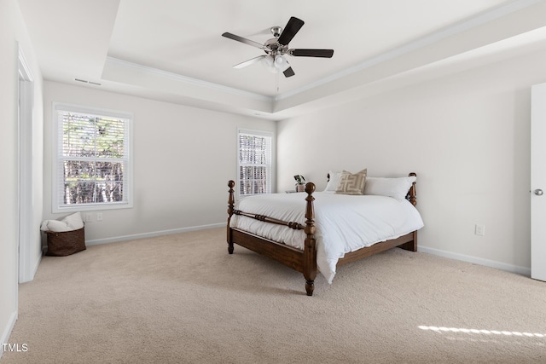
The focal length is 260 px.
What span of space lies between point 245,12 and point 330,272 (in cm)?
251

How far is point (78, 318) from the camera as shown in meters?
1.90

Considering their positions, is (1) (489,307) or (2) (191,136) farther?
(2) (191,136)

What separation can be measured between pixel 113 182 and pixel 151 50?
209 cm

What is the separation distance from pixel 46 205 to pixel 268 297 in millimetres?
3375

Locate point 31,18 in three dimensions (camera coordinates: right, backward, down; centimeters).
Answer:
(-195, -212, -132)

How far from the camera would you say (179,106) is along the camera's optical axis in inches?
183

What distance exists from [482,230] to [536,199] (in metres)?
0.66

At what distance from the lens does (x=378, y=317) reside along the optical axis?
1.95 m

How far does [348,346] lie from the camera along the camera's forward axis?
63.7 inches

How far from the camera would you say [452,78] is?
3334mm

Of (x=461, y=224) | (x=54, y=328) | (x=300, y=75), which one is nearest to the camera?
(x=54, y=328)

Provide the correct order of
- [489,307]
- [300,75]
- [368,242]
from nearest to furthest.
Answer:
1. [489,307]
2. [368,242]
3. [300,75]

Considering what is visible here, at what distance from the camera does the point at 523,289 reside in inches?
94.8

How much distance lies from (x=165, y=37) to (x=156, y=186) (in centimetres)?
238

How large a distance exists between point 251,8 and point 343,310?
276 cm

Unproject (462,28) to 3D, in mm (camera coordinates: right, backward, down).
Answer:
(1952, -2709, -1579)

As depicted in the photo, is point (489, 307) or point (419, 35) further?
point (419, 35)

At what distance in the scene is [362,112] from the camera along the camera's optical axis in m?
4.37

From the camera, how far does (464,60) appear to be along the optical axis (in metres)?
2.94

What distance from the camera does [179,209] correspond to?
4699mm

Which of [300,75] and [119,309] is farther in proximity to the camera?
[300,75]

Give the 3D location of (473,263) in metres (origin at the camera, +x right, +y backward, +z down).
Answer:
(2.38, -3.13, 0.97)
